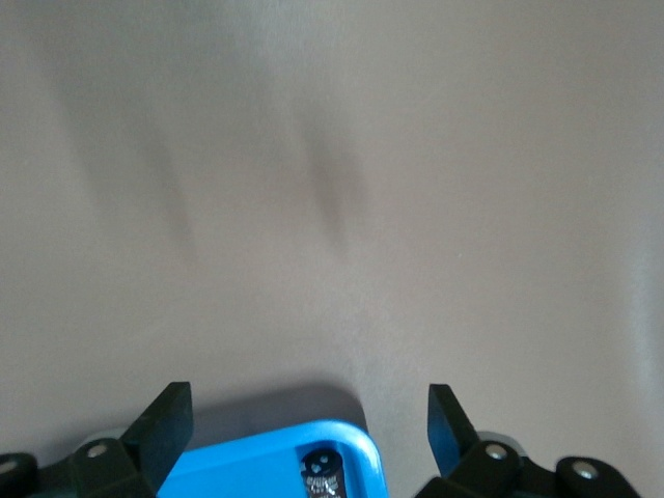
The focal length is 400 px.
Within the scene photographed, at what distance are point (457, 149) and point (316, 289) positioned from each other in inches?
5.07

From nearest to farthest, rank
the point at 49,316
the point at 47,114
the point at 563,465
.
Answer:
the point at 563,465, the point at 47,114, the point at 49,316

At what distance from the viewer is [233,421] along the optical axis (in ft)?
0.908

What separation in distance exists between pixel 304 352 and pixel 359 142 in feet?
0.468

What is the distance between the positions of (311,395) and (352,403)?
0.097 ft

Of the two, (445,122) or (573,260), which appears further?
(573,260)

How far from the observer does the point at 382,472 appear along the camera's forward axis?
26.1 cm

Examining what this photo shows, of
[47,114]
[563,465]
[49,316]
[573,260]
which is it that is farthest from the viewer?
[573,260]

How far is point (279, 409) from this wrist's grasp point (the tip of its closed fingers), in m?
0.127

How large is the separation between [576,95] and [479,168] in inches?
3.13

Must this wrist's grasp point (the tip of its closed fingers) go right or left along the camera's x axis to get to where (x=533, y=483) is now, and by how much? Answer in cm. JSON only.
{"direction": "right", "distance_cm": 6.0}

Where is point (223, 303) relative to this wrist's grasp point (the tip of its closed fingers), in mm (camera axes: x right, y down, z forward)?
(-62, -30, 97)

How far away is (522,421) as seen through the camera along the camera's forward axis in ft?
0.991

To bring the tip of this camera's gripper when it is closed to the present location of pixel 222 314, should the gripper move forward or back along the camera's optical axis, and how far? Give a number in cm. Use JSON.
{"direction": "forward", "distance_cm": 9.8}

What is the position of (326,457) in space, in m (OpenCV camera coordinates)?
(-0.006, 0.138, 0.272)

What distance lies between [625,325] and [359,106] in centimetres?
25.2

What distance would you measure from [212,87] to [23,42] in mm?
103

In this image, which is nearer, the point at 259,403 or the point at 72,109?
the point at 72,109

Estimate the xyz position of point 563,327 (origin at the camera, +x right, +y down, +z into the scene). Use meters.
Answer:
(0.167, 0.054, 0.291)

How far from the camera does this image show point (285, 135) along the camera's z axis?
247 millimetres

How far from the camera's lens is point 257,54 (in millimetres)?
237

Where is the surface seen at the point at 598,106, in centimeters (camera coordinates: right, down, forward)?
(17.5, -9.8, 26.5)

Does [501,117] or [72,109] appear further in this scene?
[501,117]

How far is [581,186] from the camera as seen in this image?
27.3cm

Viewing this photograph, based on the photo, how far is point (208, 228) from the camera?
0.825ft

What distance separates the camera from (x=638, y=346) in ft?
0.987

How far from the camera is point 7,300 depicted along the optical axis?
0.246 meters
